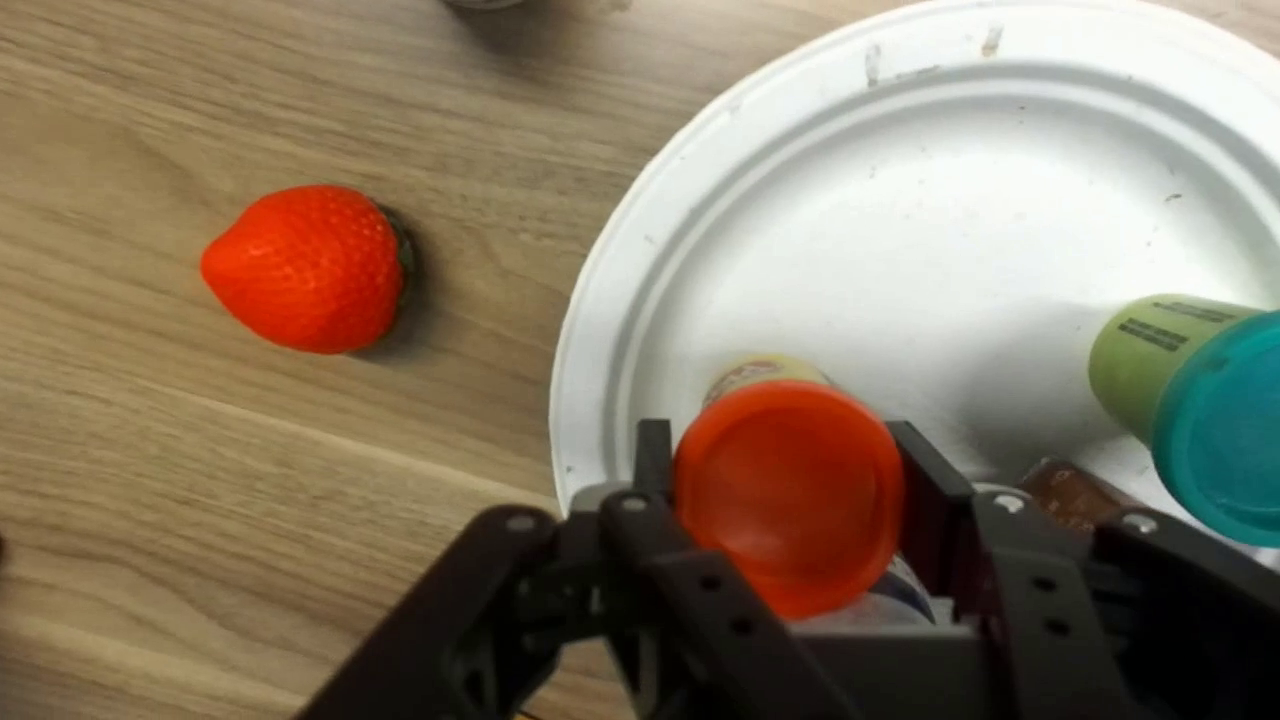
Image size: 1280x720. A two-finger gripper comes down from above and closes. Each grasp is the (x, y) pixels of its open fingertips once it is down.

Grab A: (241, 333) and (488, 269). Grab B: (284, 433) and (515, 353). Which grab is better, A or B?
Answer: A

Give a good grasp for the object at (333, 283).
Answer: [[299, 145], [389, 374]]

